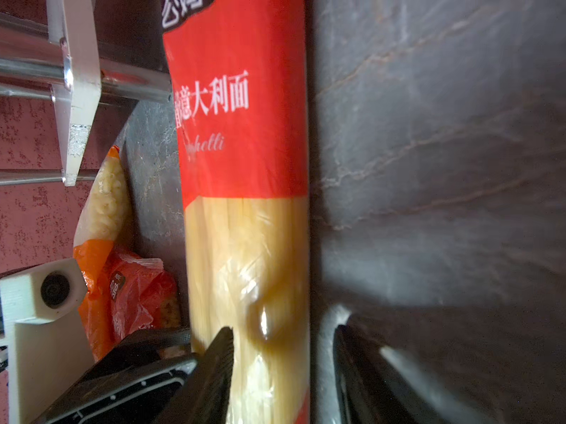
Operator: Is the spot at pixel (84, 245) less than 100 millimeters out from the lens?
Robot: nope
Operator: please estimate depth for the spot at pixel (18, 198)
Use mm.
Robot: around 515 millimeters
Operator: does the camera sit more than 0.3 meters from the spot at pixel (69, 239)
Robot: yep
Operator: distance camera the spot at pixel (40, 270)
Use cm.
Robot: around 14.3 centimeters
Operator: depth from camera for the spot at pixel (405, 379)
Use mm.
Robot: around 81 millimeters
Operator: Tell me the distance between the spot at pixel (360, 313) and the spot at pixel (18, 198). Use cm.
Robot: around 74.8 centimeters
